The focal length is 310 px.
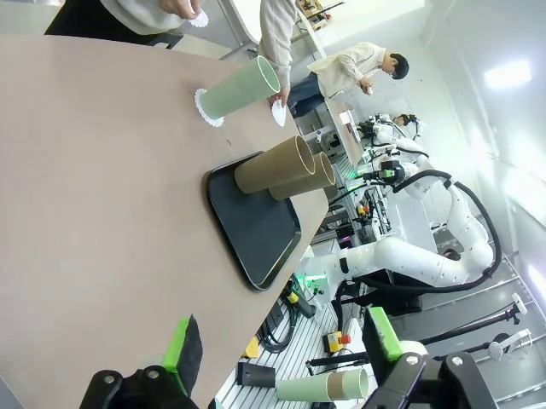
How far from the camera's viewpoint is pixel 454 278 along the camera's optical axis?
93.2cm

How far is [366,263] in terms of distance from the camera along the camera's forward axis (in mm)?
1046

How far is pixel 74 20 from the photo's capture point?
558 mm

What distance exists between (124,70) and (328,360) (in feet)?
2.84

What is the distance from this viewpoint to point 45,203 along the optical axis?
28.2 centimetres

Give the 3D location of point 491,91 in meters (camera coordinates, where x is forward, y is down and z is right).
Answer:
(2.808, -1.356, 2.602)

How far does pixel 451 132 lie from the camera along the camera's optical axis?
4.66m

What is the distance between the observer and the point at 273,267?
0.69 meters

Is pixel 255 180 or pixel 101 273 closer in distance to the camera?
pixel 101 273

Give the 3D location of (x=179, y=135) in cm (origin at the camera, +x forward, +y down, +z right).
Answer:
(54.0, -13.1, -16.9)

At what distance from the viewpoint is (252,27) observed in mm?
1209

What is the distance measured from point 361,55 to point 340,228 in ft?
5.02

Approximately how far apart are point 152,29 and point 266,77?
1.150 feet

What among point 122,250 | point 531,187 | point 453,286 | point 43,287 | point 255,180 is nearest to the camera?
point 43,287

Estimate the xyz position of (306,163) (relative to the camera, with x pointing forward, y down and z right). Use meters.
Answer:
(0.655, -0.092, 0.075)

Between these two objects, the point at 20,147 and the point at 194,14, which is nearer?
the point at 20,147

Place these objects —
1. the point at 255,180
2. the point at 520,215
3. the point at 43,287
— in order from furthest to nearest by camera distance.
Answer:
the point at 520,215
the point at 255,180
the point at 43,287

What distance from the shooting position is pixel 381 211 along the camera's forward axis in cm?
294.7

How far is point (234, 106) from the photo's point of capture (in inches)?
24.74

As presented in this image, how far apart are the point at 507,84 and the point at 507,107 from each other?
0.39m

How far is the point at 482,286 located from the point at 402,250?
3697 mm

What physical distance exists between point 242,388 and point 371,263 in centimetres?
61.7
